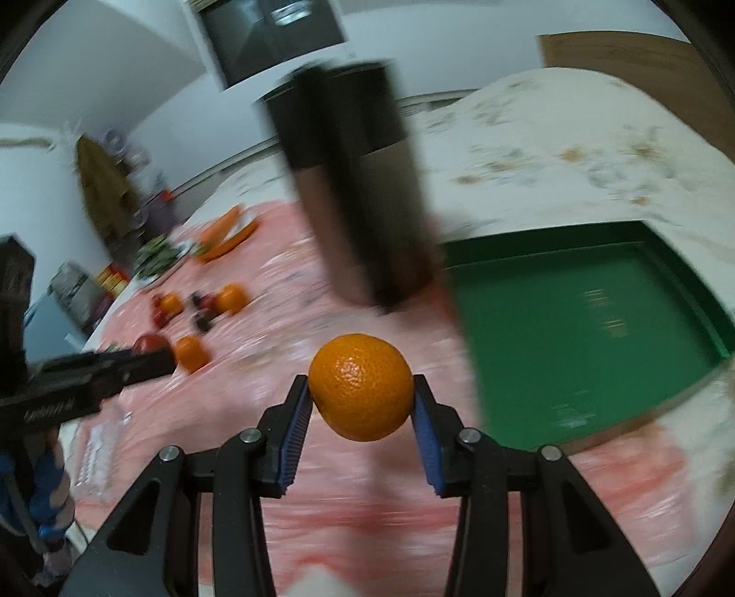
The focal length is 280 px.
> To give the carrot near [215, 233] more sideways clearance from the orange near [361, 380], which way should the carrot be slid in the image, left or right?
Left
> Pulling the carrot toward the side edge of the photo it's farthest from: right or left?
Right
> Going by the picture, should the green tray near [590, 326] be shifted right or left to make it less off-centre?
Left
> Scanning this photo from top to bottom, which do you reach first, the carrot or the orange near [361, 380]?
The carrot
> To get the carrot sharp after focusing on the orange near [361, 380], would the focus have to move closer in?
No
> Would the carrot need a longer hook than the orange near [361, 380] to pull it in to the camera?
Yes
